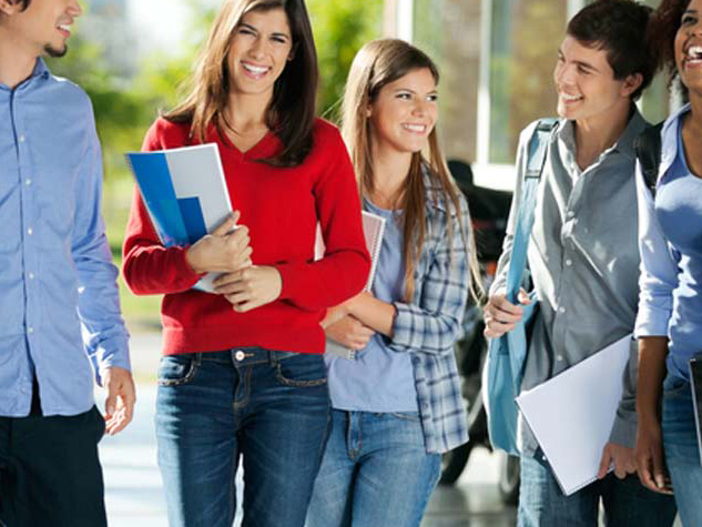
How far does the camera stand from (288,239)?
22.5ft

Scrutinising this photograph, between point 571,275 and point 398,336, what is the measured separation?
0.44 metres

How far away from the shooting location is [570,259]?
24.4 feet

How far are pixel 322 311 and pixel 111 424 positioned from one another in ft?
1.72

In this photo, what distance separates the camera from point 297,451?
6778 millimetres

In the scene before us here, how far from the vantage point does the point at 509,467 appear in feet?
47.4

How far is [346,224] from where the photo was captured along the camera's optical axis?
6.94 metres

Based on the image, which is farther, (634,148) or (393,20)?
(393,20)

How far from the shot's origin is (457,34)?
65.0ft

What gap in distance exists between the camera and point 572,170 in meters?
7.54

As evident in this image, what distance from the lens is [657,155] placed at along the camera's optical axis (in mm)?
6781

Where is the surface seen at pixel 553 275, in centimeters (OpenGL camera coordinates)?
(48, -3, -752)

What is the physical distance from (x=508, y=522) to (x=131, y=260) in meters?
7.26

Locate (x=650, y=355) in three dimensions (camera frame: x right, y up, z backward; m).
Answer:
(0.63, -0.19, -6.68)

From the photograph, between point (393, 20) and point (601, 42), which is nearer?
point (601, 42)

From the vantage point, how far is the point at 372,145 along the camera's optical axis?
7.62 metres

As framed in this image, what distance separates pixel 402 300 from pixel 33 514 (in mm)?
1362

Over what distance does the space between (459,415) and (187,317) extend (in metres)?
0.97

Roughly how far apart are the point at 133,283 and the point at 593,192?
46.3 inches

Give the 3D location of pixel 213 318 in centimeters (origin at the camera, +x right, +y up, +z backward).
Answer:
(-29, -12, -672)
